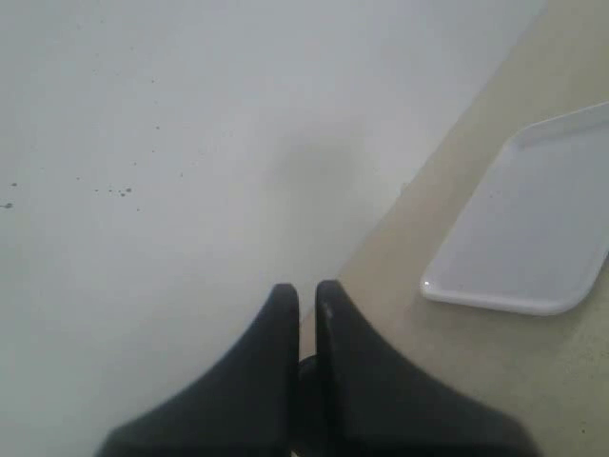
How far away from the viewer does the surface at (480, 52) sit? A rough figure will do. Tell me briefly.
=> 71 centimetres, roughly.
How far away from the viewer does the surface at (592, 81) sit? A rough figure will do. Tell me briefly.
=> 52 centimetres, roughly.
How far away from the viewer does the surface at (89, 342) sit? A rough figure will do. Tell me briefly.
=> 61 centimetres, roughly.
